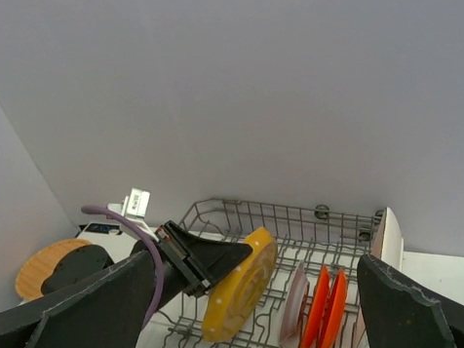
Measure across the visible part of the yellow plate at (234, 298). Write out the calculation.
Physical size ≈ 17.0 cm
Edge pixels: (208, 341), (272, 237)
Apparent size = √((272 − 208)² + (341 − 237)²) = 122 px
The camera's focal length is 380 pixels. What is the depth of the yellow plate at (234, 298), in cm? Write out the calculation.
Distance from the camera = focal length × physical size / apparent size = 380 × 17.0 / 122 = 53.0 cm
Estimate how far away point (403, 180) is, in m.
0.69
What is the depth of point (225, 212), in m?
0.86
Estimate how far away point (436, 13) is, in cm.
50.4
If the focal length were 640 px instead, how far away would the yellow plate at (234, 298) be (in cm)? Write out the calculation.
Distance from the camera = focal length × physical size / apparent size = 640 × 17.0 / 122 = 89.2 cm
